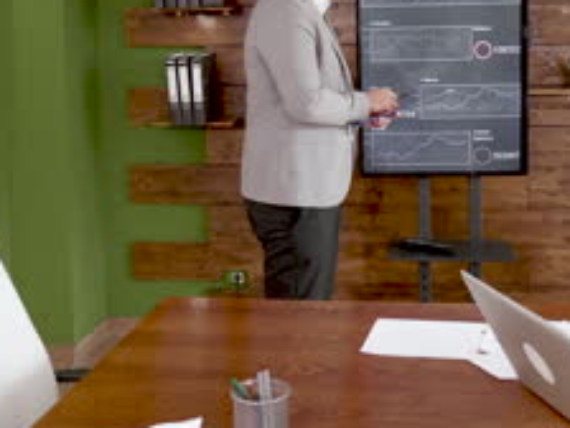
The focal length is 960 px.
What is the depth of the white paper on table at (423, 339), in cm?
181.2
